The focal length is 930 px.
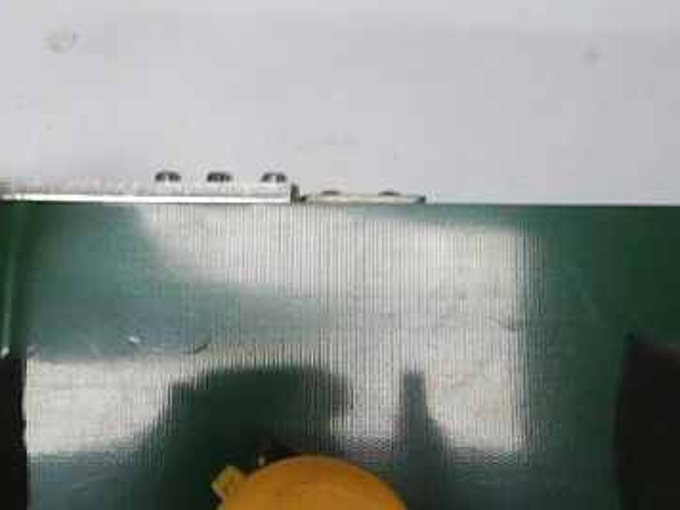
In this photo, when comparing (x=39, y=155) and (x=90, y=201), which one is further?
(x=39, y=155)

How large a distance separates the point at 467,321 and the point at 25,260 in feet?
0.364

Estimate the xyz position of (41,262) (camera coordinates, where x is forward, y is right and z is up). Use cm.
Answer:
(23.2, -7.4, -0.2)

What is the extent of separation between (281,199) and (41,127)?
0.112 metres

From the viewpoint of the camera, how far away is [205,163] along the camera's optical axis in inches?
12.07

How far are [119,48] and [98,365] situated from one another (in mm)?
127

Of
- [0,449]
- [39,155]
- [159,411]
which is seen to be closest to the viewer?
[0,449]

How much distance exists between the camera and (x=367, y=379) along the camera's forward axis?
234 millimetres

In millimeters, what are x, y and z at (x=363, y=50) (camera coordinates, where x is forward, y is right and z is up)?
(316, 8, 70)

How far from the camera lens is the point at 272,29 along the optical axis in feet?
1.035

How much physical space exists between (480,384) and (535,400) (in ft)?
0.046

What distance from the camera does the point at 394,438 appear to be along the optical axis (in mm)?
232

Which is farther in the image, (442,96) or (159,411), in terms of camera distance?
(442,96)

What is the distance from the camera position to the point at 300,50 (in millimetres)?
315

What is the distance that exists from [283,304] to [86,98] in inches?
4.73

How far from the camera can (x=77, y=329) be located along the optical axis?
0.231 metres

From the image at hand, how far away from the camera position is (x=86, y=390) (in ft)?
0.754

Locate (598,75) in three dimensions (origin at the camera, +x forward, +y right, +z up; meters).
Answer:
(0.318, 0.088, 0.061)

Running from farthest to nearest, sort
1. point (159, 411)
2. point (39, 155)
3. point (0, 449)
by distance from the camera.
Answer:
point (39, 155) → point (159, 411) → point (0, 449)

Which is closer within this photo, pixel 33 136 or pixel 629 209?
pixel 629 209

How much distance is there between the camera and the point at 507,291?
0.238 metres

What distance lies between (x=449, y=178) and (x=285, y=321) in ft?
0.326

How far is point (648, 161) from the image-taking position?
1.029 ft
